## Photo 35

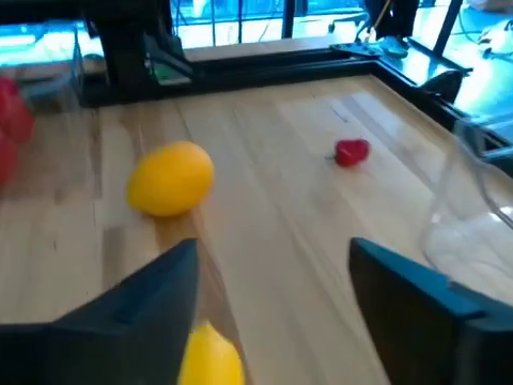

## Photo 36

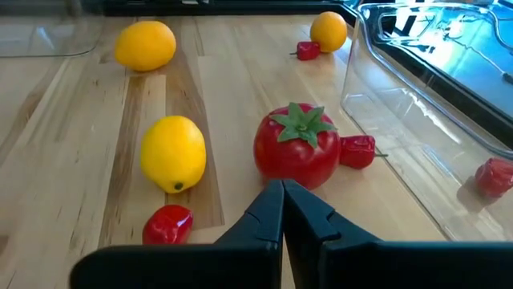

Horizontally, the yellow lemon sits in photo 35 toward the left.
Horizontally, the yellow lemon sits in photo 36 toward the left.
